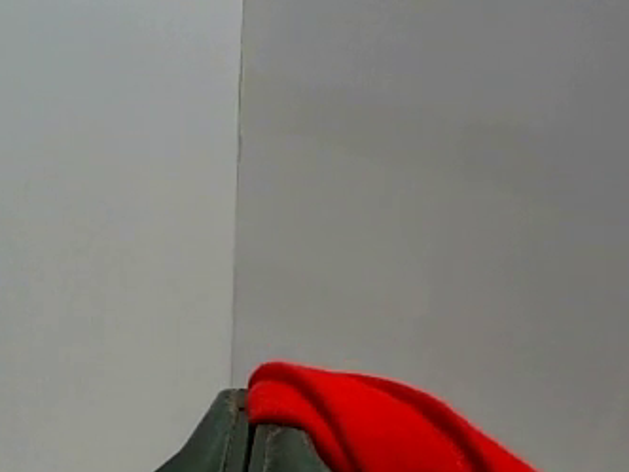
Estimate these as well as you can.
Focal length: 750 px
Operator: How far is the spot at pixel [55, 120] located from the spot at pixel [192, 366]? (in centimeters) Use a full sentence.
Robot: As the crow flies, the spot at pixel [55, 120] to the spot at pixel [192, 366] is 31.8 cm.
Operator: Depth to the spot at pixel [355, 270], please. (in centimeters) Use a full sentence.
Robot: From the viewpoint of this photo, the spot at pixel [355, 270] is 69.4 cm away.
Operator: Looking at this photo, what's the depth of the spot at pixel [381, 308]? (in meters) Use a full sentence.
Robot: Along the camera's viewing axis, the spot at pixel [381, 308] is 0.695 m out.
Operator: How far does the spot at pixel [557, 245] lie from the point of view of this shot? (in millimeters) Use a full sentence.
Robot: Along the camera's viewing axis, the spot at pixel [557, 245] is 605 mm out.
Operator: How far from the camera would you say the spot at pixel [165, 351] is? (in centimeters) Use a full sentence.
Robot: In this image, the depth of the spot at pixel [165, 351] is roughly 66.6 cm.
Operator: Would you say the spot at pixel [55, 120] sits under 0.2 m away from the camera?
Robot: no
